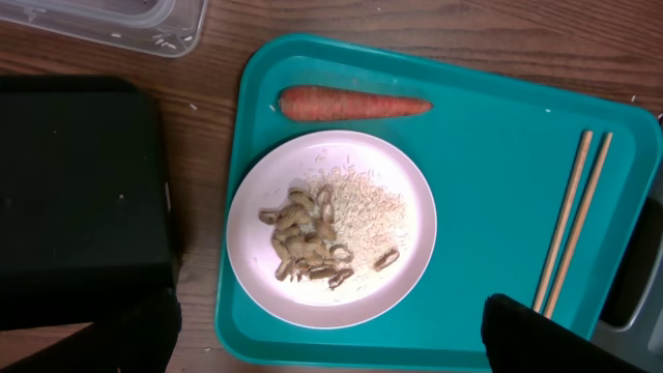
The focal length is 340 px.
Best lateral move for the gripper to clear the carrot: right.
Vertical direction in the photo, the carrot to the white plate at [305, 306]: down.
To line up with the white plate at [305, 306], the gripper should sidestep left.
